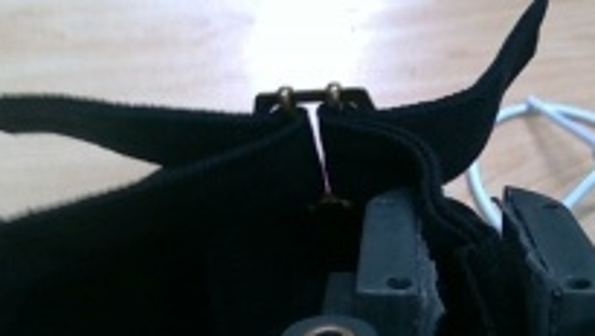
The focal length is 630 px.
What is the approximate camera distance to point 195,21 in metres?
0.359

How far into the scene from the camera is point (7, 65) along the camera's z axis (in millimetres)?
312

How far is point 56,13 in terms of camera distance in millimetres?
344

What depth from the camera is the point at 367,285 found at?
0.254ft

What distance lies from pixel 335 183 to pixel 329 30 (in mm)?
263

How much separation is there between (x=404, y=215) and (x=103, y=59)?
26.0 centimetres

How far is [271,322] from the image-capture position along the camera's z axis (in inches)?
5.63

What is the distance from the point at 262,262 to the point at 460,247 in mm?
53

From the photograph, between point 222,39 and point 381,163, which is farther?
point 222,39

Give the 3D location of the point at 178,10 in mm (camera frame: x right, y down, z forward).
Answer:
(-62, -86, 364)

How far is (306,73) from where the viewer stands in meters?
0.346

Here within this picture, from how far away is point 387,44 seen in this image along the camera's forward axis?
378 millimetres

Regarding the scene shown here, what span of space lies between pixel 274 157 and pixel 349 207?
0.91 inches

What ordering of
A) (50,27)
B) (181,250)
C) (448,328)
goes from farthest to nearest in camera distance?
1. (50,27)
2. (181,250)
3. (448,328)

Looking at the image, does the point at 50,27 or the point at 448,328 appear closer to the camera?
the point at 448,328

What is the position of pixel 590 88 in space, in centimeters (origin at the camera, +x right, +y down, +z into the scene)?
(19.0, -5.2, 38.7)

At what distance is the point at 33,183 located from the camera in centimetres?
26.8

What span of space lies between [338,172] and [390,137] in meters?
0.019

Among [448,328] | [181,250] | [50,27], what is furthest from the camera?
[50,27]

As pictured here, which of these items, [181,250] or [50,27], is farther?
[50,27]

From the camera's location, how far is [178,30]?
1.156 ft

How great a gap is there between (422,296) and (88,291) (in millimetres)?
75

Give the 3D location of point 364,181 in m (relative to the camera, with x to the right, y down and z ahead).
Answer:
(0.013, 0.003, 0.122)
